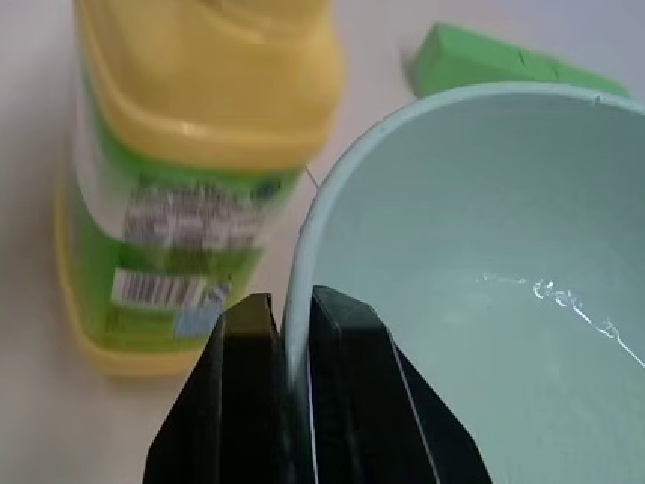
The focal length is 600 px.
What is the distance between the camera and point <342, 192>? 0.101 m
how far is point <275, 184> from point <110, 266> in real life 0.051 m
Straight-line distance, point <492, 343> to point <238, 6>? 0.091 m
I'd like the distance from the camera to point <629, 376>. 0.147 m
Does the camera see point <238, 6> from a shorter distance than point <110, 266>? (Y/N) Y
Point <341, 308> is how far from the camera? 0.078 m
